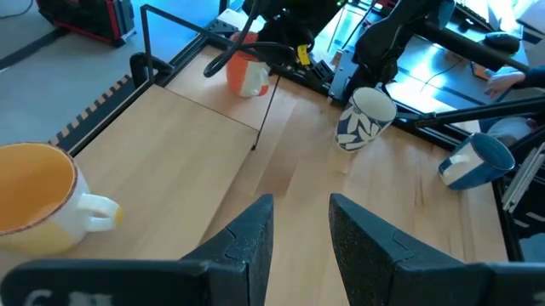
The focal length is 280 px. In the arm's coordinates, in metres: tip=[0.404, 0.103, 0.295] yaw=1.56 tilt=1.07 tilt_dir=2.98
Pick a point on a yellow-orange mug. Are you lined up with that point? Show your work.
Yellow-orange mug: pixel (38, 199)
Where the gripper would land, going straight down: below the picture
Offset right in the picture ~ -0.194 m
Offset up in the picture ~ 0.080 m
Picture right, in the arm's axes = (cos(yaw), sin(yaw)) = (cos(1.56), sin(1.56)) = (0.011, 1.000)
Picture up, in the arm's axes = (-sin(yaw), cos(yaw)) = (-1.000, 0.011)
Move = offset right * picture right + offset up * picture up = -0.194 * (0.011, 1.000) + 0.080 * (-1.000, 0.011) = (-0.082, -0.193) m
Goal = tip + move = (0.404, 0.103) + (-0.082, -0.193) = (0.322, -0.090) m
Distance to move = sqrt((-0.082)**2 + (-0.193)**2) = 0.210 m
Lined up (within 0.02 m)? 0.210 >= 0.02, so no
